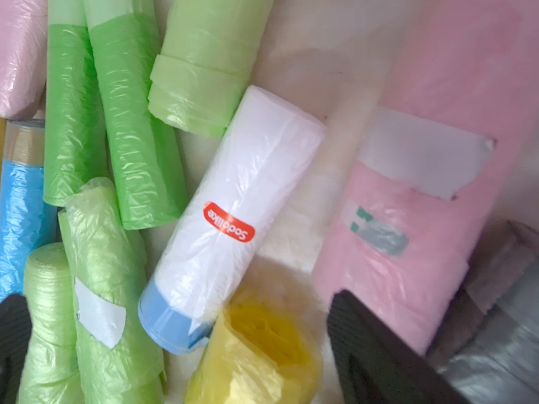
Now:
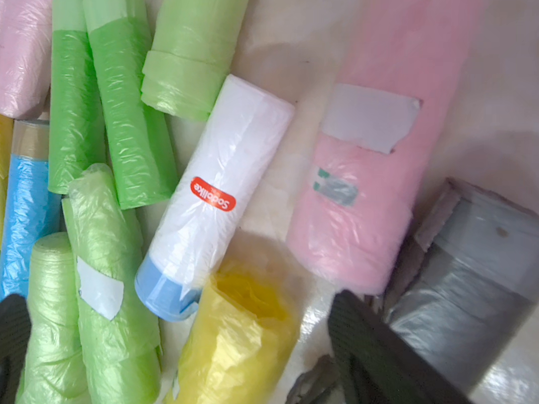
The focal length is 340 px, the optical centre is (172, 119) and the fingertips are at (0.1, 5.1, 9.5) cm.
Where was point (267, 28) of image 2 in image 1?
[295, 31]
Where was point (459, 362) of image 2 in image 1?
out of view
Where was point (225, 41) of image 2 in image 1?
[247, 47]
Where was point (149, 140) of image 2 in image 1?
[156, 154]
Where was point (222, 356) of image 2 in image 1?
out of view
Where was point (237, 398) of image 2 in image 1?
out of view
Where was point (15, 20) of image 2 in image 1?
[7, 11]
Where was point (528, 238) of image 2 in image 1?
out of view
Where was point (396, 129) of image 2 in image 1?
[460, 173]
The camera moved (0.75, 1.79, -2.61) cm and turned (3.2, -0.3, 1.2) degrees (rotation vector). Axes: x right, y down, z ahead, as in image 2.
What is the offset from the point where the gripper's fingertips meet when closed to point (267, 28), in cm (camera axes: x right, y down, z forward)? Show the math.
Match in image 1: (295, 31)
Lens distortion: small
With the camera's turn undone = (295, 31) rotated by (-3.2, 0.3, -1.2) degrees = (294, 48)
Shift in x = 294 − 267 = 27 px
Pixels from centre = 294 − 172 = 122 px
Depth = (focal length × move right − pixels from centre × move ahead) / shift = (340 × 0.75 − 122 × (-2.61)) / 27 = (255 − (-318.42)) / 27 = 573.42 / 27 = 21.2 cm
Right of the camera ≈ 6.0 cm
Down from the camera ≈ -5.3 cm
From the fingertips = (right, down, depth) − fingertips = (6.0, -5.3, 21.2) − (0.1, 5.1, 9.5) = (5.9, -10.4, 11.7) cm
Would the fingertips close on that exact spot? no
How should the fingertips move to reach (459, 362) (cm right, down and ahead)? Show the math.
Match in image 1: out of view, so can't triangulate
Depth ≈ 14.2 cm
Right of the camera ≈ 12.1 cm
Down from the camera ≈ 9.5 cm
From the fingertips = (right, down, depth) − fingertips = (12.1, 9.5, 14.2) − (0.1, 5.1, 9.5) = (12.0, 4.4, 4.7) cm
Would the fingertips close on that exact spot? no
